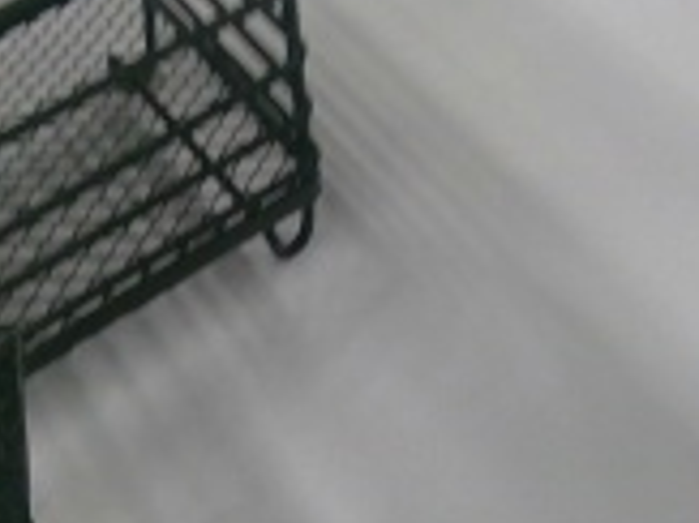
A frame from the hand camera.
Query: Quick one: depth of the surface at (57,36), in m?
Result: Depth: 0.231 m.
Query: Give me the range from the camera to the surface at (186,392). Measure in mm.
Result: 183 mm, roughly.
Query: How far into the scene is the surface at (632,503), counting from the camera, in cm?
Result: It's 16.9 cm away.
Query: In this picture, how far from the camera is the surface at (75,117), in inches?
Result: The depth is 8.6 in.
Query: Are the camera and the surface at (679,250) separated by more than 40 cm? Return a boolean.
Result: false
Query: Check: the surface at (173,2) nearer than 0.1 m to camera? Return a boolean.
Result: false
